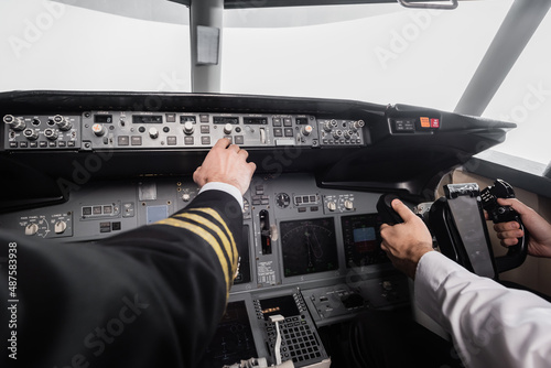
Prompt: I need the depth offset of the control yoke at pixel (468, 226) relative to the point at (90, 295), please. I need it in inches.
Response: About 16.5 in.

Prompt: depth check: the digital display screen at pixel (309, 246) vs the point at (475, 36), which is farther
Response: Looks like the point at (475, 36).

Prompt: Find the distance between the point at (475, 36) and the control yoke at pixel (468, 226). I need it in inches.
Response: Approximately 30.3 in.

